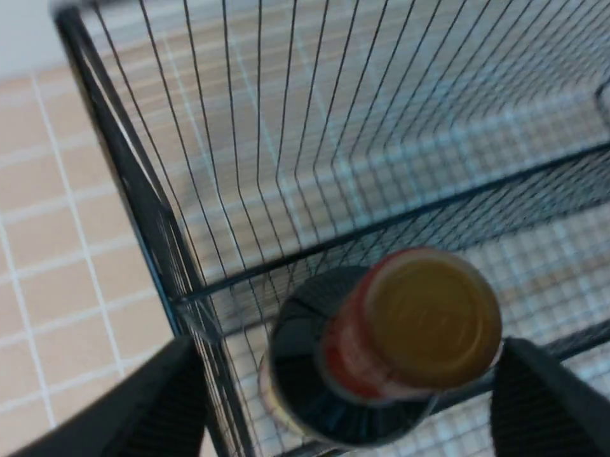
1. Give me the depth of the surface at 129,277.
40.9 centimeters.
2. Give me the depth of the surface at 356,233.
22.1 centimeters.
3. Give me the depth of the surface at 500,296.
42.8 centimeters.
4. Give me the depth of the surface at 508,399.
10.7 centimeters.
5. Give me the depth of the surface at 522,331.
42.2 centimeters.
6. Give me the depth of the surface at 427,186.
44.3 centimeters.
